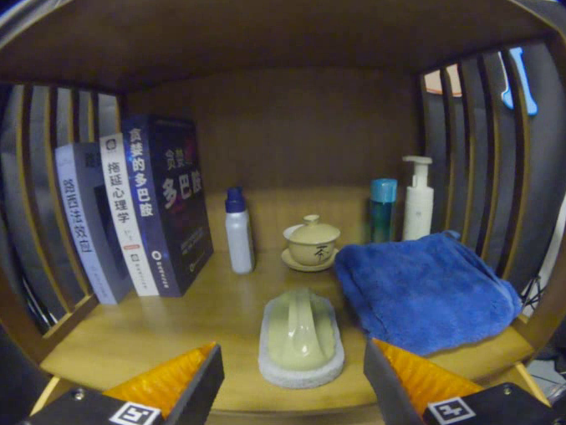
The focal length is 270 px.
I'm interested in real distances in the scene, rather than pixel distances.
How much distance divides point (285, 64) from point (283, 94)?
63mm

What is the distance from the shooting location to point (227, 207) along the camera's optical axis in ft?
1.247

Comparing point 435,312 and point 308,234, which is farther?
point 308,234

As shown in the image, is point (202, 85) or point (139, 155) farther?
point (202, 85)

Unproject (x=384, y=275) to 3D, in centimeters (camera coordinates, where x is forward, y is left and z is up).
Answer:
(25.7, -10.4, -7.2)

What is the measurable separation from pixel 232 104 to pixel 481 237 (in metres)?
0.436

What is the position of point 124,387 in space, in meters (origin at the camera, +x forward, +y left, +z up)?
(0.075, 0.067, -0.078)

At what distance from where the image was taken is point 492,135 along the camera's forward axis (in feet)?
0.783

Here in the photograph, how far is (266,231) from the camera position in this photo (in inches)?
18.99

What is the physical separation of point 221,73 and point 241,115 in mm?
102

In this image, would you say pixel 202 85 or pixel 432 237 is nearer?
pixel 432 237

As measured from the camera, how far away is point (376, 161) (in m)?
0.452

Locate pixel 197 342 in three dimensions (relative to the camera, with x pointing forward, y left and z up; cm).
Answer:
(24.2, 9.0, -15.0)

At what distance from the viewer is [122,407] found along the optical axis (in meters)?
0.055

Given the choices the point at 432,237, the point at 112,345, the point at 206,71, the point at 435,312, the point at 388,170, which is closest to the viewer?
the point at 435,312

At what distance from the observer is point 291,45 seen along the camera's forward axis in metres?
0.313

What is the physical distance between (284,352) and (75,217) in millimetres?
304

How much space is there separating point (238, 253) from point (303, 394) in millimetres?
248

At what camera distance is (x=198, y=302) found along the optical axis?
1.055 feet

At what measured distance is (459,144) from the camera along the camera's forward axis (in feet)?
1.069

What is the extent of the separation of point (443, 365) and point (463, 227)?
227mm

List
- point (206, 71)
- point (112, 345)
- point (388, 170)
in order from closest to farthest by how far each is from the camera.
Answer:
point (112, 345) → point (206, 71) → point (388, 170)

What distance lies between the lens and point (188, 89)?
41.6 cm
